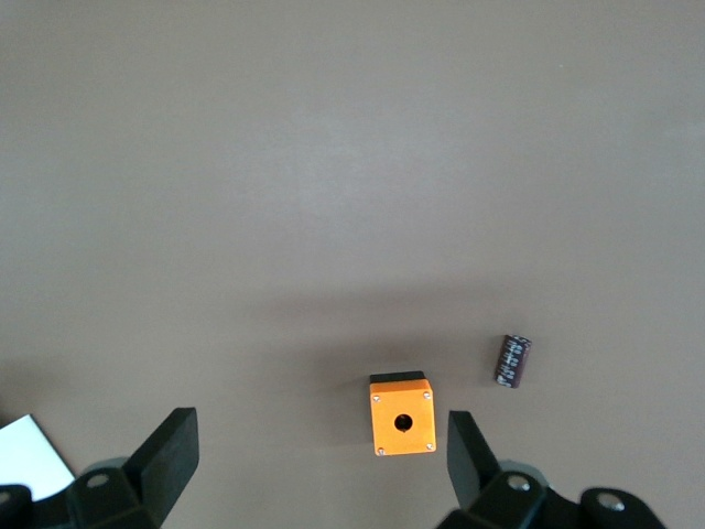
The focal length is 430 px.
**Question:** What size is the small dark cylinder along its longest edge, in mm?
**Answer:** Roughly 64 mm.

**Question:** Estimate the camera's range to the small dark cylinder. I need it in mm.
**Answer:** The small dark cylinder sits about 529 mm away.

